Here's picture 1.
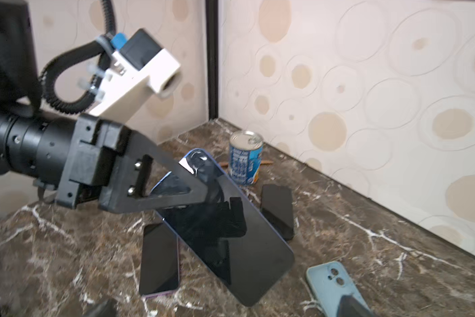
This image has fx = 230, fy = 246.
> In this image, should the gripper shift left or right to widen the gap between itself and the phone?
Right
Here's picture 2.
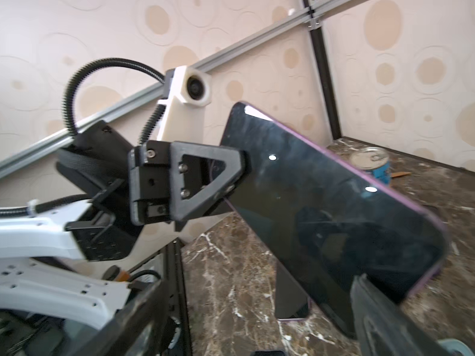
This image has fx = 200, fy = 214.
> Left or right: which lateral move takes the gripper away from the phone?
Left
